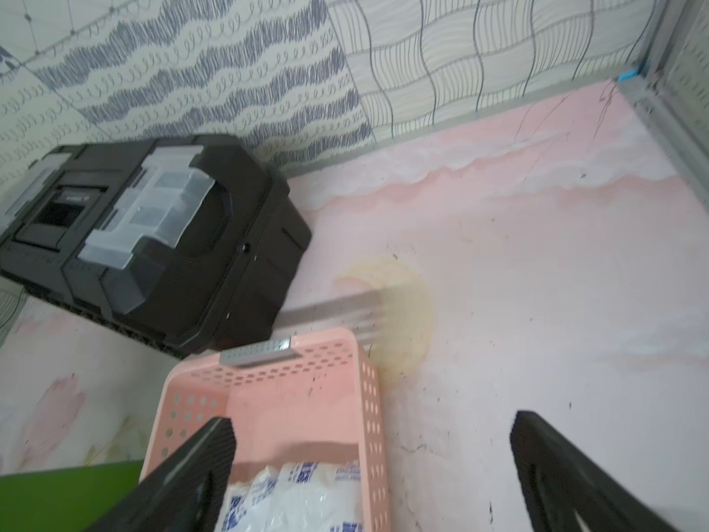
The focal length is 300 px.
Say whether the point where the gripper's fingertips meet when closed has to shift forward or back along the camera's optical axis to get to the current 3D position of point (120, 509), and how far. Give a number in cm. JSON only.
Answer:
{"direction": "back", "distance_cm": 3.3}

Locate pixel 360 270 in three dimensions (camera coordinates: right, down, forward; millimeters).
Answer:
(8, 5, 386)

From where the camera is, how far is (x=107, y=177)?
1.148ft

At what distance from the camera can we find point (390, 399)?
30.3 cm

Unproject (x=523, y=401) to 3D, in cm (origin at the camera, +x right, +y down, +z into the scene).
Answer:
(15.0, 11.1, 25.7)

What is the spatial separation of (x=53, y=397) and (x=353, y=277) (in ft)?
1.69

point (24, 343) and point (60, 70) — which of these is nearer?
point (60, 70)

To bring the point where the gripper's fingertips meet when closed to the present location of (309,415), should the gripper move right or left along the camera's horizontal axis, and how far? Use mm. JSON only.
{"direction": "left", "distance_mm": 53}

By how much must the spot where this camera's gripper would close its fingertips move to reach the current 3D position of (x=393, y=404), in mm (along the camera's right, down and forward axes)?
(34, 81, 204)

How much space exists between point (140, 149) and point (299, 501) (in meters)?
0.38

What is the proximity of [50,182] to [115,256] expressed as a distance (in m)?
0.24

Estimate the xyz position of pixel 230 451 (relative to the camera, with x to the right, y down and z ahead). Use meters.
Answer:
(-0.038, 0.054, 0.095)

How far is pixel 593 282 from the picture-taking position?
0.28m

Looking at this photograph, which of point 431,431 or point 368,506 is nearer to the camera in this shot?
point 368,506

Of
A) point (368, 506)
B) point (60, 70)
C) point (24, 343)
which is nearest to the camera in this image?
point (368, 506)

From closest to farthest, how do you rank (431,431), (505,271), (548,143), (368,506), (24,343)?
(368,506)
(431,431)
(505,271)
(548,143)
(24,343)

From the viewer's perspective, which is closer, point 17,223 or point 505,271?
point 505,271

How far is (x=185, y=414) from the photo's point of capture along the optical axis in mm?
319

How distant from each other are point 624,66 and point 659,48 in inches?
1.41

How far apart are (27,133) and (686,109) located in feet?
3.18

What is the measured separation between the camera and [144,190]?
0.30 m

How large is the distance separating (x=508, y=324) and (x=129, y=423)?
19.31 inches

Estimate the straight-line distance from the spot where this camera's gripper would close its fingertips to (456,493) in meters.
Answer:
0.22

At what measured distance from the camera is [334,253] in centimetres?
41.3

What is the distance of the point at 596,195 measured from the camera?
31.3 cm

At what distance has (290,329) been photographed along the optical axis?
387mm

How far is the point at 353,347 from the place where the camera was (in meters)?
0.25
